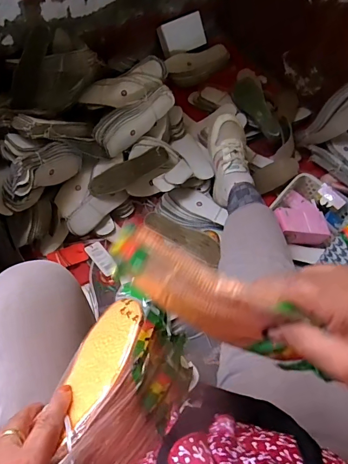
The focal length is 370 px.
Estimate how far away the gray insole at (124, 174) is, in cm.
90.8
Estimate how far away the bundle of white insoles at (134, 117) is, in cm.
94.3
